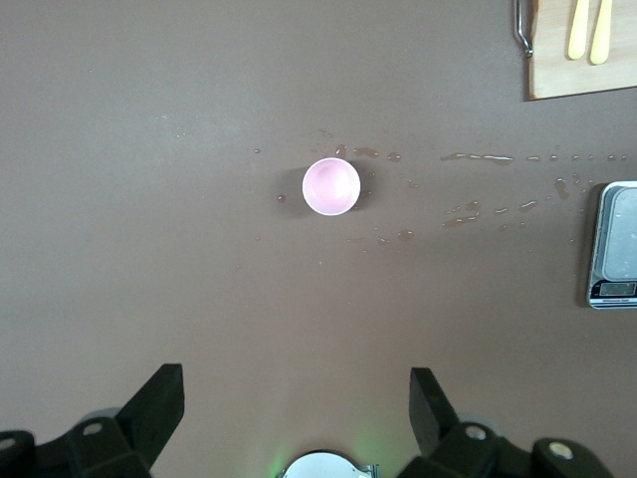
depth at pixel 596,371 = 666 mm
depth at pixel 318,146 = 582 mm
depth at pixel 396,265 = 626 mm
depth at pixel 208,48 = 551 mm
